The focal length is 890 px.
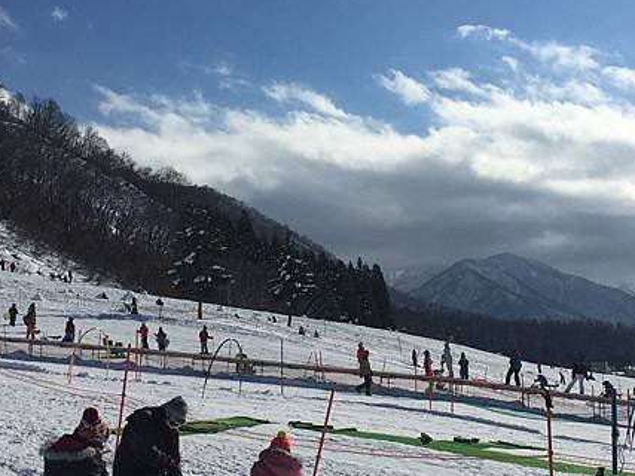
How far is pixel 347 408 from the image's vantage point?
71.9 feet

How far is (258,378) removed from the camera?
29.1 metres

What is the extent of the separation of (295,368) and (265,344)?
15.7 meters

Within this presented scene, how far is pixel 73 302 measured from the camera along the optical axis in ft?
165

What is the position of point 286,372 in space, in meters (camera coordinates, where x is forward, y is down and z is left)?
(34.48, 5.25, 1.22)

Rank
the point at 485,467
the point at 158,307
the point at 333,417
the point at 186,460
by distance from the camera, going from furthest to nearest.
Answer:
the point at 158,307, the point at 333,417, the point at 485,467, the point at 186,460

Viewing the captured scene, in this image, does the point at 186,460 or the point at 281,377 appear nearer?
the point at 186,460

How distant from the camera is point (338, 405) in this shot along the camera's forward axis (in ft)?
73.5

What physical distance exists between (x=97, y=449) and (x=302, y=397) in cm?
1783

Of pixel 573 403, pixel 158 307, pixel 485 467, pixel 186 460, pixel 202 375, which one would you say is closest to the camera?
pixel 186 460

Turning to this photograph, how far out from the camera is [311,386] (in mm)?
29115

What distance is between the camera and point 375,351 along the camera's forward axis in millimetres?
54628

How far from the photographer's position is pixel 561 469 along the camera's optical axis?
15.0 meters

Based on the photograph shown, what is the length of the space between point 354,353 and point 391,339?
36.5 feet

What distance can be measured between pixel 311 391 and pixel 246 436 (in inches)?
495

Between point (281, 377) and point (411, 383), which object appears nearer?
point (281, 377)

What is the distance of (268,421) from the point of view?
16.8 metres

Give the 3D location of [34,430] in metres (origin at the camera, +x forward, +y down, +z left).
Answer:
(12.58, 2.76, 4.04)

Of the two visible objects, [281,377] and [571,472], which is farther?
[281,377]

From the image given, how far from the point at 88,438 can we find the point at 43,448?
0.34 meters

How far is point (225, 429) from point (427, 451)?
11.8 feet

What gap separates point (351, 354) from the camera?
4873cm

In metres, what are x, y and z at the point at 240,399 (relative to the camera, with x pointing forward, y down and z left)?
(21.48, 3.92, 1.88)
